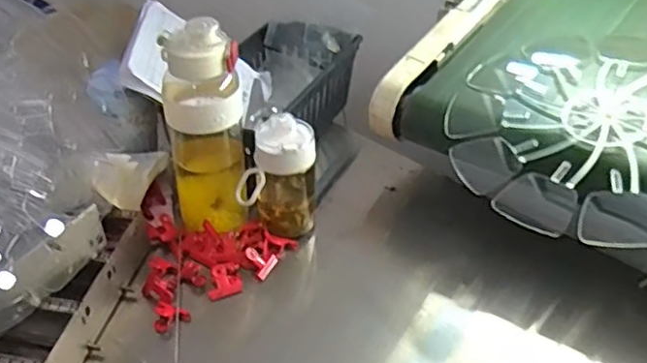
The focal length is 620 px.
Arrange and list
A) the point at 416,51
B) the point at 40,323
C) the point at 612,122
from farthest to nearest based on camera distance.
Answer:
the point at 416,51 → the point at 612,122 → the point at 40,323

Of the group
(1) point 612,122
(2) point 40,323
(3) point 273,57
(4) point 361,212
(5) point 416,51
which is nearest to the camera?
(2) point 40,323

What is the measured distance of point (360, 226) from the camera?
36.08 inches

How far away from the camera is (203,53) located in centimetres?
65.1

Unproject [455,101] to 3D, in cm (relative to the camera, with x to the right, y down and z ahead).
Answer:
(15.4, -9.4, 77.9)

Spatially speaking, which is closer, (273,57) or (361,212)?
(361,212)

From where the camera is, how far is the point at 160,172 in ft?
2.70

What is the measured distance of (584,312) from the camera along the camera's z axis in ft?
2.71

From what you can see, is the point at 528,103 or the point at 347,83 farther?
the point at 347,83

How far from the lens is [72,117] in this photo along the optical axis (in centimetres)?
63.8

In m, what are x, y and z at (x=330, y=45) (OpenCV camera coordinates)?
(0.006, -0.211, 1.005)

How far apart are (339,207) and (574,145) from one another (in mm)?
380

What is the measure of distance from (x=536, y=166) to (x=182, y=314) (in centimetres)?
40.6

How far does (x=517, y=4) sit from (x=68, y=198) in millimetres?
635

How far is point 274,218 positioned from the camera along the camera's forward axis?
0.77 m

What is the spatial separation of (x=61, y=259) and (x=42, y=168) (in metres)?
0.10

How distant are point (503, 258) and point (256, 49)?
0.50 meters

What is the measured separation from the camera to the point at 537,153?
0.69 metres

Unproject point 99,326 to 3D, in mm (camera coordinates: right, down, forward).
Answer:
(-238, 155, 631)

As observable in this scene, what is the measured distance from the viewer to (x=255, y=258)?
718 mm

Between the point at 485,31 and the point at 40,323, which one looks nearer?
the point at 40,323

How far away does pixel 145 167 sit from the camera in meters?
0.79

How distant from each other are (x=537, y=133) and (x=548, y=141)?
1.7 centimetres
